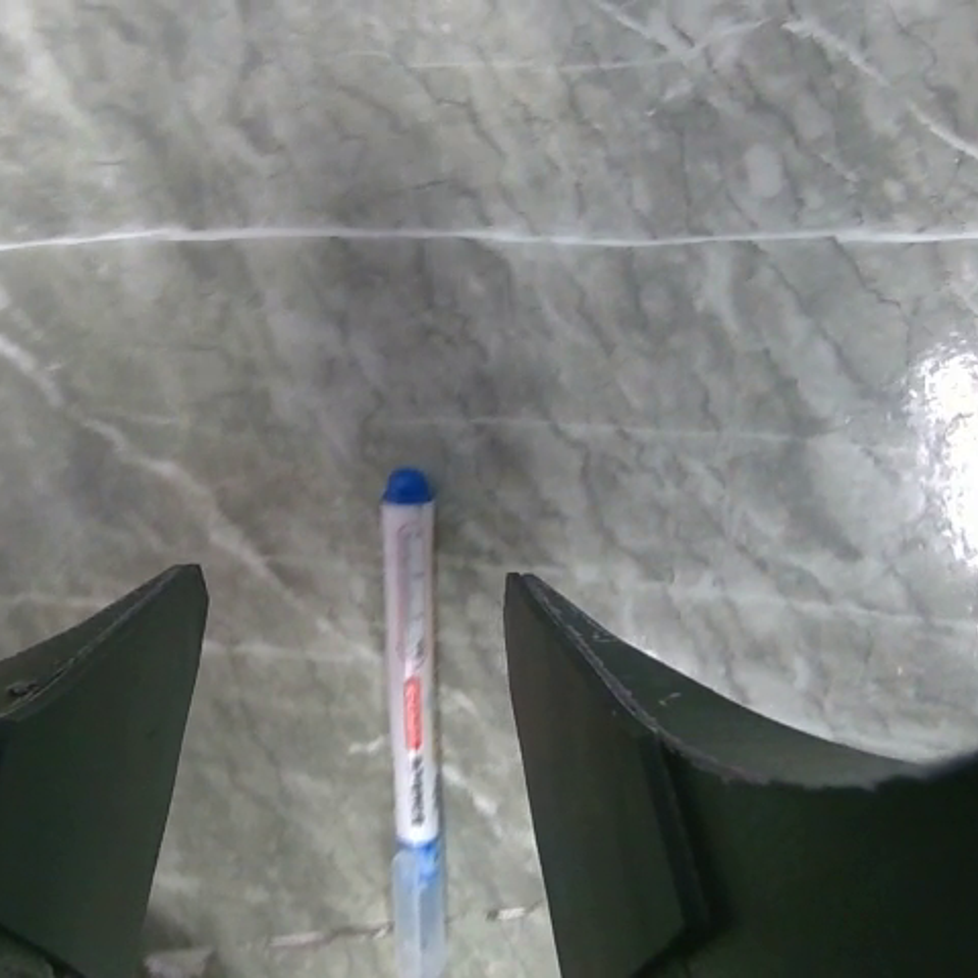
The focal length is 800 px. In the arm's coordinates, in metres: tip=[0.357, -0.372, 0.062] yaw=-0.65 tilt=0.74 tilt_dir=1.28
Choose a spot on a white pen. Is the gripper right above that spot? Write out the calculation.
White pen: at (408, 498)
Spot straight below the gripper: (406, 544)
Error right in the picture ~ 0.001 m
Error up in the picture ~ 0.011 m
Picture right, in the arm's axes = (cos(yaw), sin(yaw)) = (cos(-0.65), sin(-0.65)) = (0.796, -0.605)
Picture up, in the arm's axes = (-sin(yaw), cos(yaw)) = (0.605, 0.796)
Move = error right * picture right + error up * picture up = 0.001 * (0.796, -0.605) + 0.011 * (0.605, 0.796) = (0.007, 0.008) m
New position = tip + move = (0.357, -0.372) + (0.007, 0.008) = (0.364, -0.364) m
Distance to move = sqrt(0.007**2 + 0.008**2) = 0.011 m
Lined up (within 0.02 m)? 0.011 < 0.02, so yes
